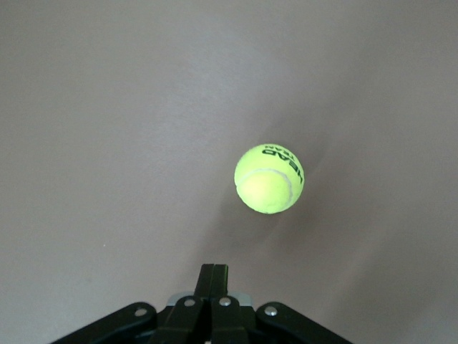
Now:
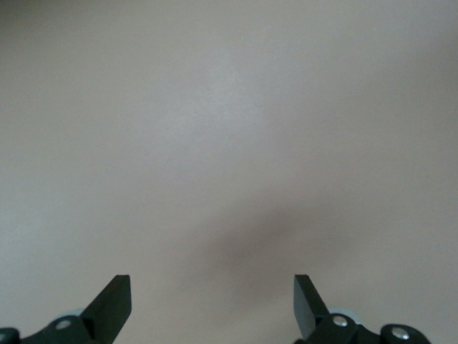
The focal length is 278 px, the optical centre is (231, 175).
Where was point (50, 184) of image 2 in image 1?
[32, 285]
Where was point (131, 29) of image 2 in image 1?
[39, 16]
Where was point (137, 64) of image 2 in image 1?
[71, 64]
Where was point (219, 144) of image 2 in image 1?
[239, 124]
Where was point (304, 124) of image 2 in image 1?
[350, 38]
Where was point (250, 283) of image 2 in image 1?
[367, 300]
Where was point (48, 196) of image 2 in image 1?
[36, 302]
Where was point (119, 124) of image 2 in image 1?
[86, 160]
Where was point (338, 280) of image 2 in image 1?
out of view
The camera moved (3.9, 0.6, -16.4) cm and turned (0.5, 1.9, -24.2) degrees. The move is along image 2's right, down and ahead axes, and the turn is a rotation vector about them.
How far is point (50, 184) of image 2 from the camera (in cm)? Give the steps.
Same point in image 1: (32, 285)
Lens distortion: small
Corrected for the turn = (32, 285) rotated by (-0.5, -1.9, 24.2) degrees = (-12, 195)
Disparity in x = -12 - 50 = -62 px
Pixels from centre = -12 - 231 = -243 px
Depth = (focal length * move right - pixels from centre * move ahead) / disparity = (278 * 3.9 - (-243) * (-16.4)) / (-62) = (1084.2 - 3985.2) / (-62) = -2901 / (-62) = 46.8 cm
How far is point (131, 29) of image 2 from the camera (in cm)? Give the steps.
Same point in image 1: (39, 16)
Lens distortion: small
Corrected for the turn = (39, 16) rotated by (-0.5, -1.9, 24.2) degrees = (110, -51)
Disparity in y = -51 - 29 = -80 px
Pixels from centre = -51 - 175 = -226 px
Depth = (focal length * move down - pixels from centre * move ahead) / disparity = (278 * 0.6 - (-226) * (-16.4)) / (-80) = (166.8 - 3706.4) / (-80) = -3539.6 / (-80) = 44.2 cm
